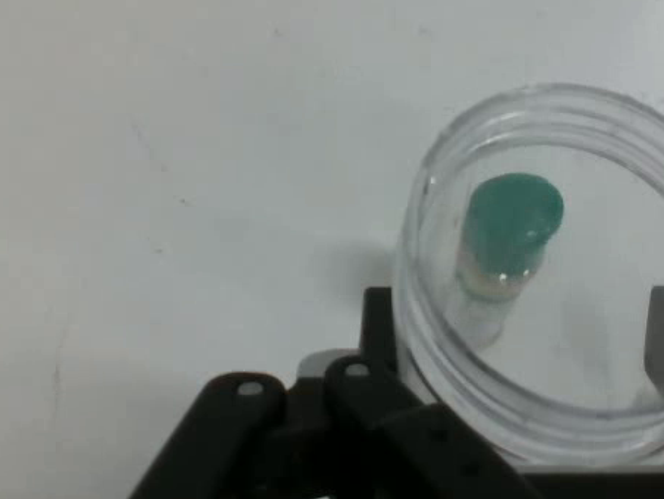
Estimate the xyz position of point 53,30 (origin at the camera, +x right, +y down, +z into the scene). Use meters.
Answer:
(-0.150, -0.119, 0.490)

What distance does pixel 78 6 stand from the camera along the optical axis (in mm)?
501

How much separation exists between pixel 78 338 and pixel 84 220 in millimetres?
61

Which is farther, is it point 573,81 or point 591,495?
point 573,81

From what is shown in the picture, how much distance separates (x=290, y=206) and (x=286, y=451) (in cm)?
31.1

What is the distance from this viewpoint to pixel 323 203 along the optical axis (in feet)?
1.460

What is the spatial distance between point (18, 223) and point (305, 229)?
0.437 ft

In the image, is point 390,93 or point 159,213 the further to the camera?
point 390,93

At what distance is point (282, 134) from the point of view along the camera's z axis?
0.466 meters

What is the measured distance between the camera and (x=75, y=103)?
1.526 feet

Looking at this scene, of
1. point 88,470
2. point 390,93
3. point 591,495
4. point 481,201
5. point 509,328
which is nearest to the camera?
point 591,495

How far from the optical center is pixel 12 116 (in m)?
0.457

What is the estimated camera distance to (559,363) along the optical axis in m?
0.408

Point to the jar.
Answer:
(584,267)

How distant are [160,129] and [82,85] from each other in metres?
0.049

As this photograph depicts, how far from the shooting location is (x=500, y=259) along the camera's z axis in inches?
13.08

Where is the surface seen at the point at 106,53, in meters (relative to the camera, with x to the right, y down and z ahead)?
(-0.121, -0.105, 0.485)

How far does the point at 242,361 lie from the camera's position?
1.305 feet
